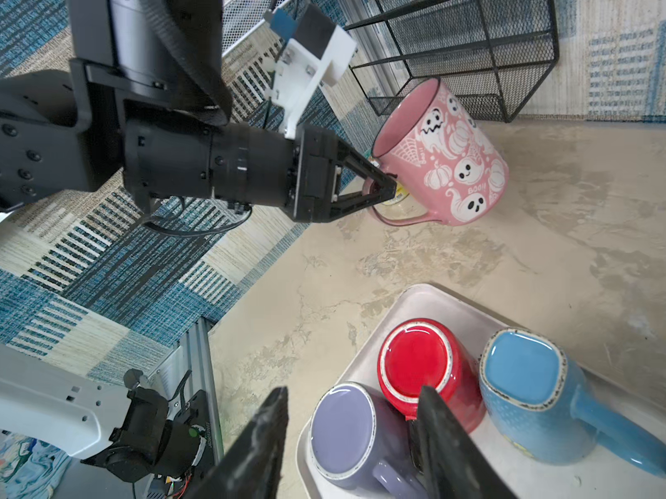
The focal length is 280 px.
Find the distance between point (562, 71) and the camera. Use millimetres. 396 mm, roughly.
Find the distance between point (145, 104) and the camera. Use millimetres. Looks like 187 mm.
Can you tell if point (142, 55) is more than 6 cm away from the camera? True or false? True.
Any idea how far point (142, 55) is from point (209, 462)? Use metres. Straight line: 0.492 m.
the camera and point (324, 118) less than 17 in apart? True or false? False.
